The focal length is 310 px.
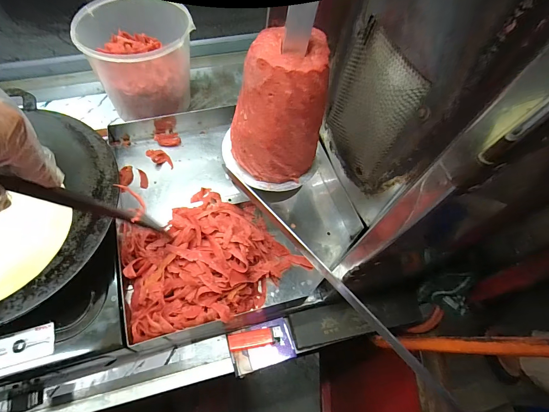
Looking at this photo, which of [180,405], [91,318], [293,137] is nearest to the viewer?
[293,137]

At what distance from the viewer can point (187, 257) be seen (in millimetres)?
422

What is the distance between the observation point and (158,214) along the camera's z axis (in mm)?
526

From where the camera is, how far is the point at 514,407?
1630 millimetres

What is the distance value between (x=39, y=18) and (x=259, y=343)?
1.02 metres

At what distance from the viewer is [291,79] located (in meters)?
0.29

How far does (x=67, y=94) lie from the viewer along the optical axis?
2.247 feet

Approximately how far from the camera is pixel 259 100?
1.046ft

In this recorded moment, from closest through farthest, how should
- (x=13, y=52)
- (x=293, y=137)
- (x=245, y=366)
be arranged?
(x=293, y=137)
(x=245, y=366)
(x=13, y=52)

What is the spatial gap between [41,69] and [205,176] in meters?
0.57

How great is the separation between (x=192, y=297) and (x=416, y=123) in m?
0.35

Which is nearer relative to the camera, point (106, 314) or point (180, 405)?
point (106, 314)

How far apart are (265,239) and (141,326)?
0.23 m

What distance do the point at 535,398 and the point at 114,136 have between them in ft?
6.93

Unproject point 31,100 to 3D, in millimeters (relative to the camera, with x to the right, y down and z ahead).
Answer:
(-407, -177, 472)

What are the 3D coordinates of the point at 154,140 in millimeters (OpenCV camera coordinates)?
(-246, -133, 602)

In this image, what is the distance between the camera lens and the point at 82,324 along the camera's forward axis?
382 mm

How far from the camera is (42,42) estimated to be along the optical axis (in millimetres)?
770

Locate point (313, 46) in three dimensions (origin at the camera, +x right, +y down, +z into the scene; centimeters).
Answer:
(3.5, -15.3, 30.1)

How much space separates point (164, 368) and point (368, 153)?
0.43 m

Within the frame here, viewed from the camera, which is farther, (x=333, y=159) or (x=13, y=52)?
(x=13, y=52)

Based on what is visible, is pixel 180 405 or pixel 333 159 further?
pixel 180 405

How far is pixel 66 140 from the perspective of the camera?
17.49 inches
